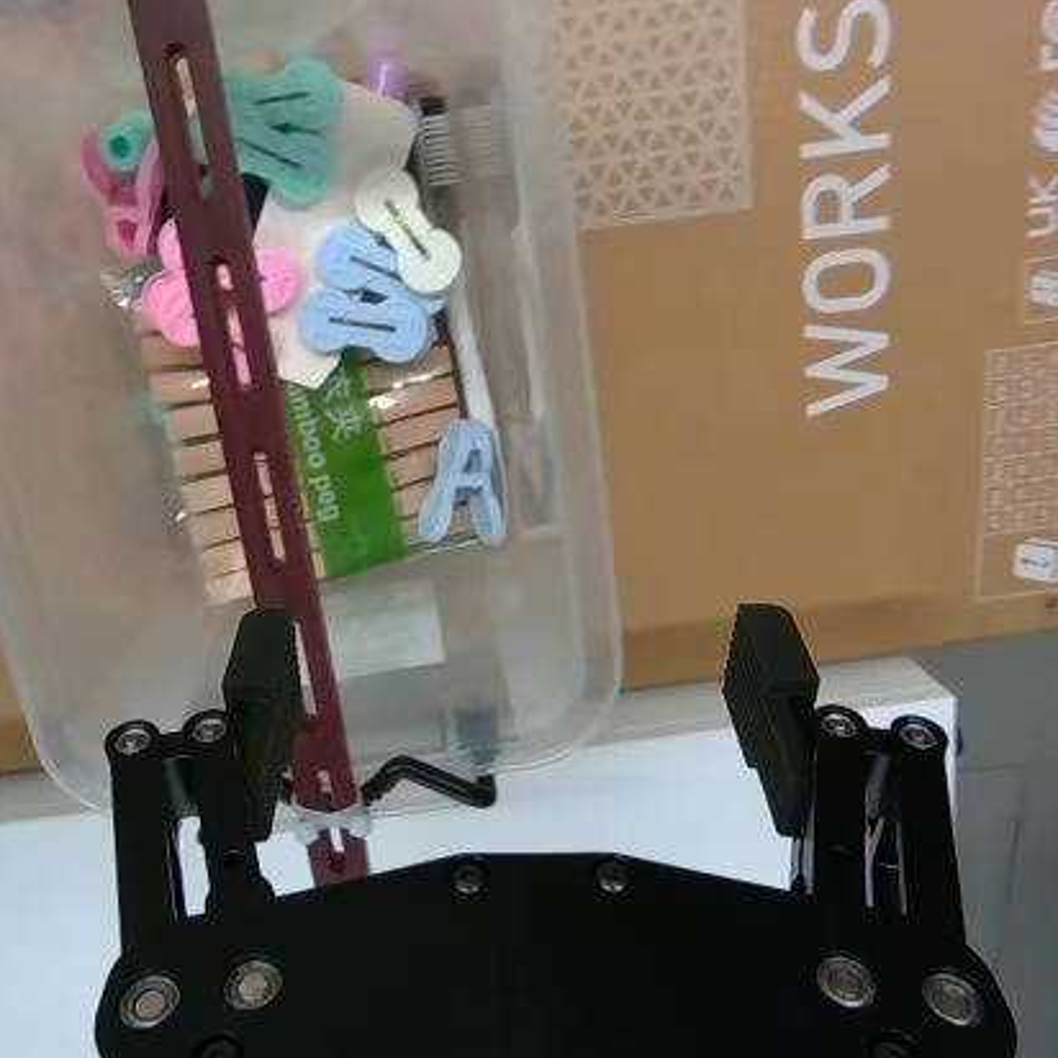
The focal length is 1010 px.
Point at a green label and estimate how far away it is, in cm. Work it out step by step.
Pixel: (342, 481)
Edge pixels: (320, 388), (368, 566)
Size in pixels = √((368 - 320)² + (566 - 388)²) = 184 px
Actual size ≈ 8.1 cm
Distance = focal length × actual size / size in pixels = 1010 × 8.1 / 184 = 44.5 cm
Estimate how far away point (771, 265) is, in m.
0.43
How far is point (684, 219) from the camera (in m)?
0.43
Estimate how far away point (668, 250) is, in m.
0.43
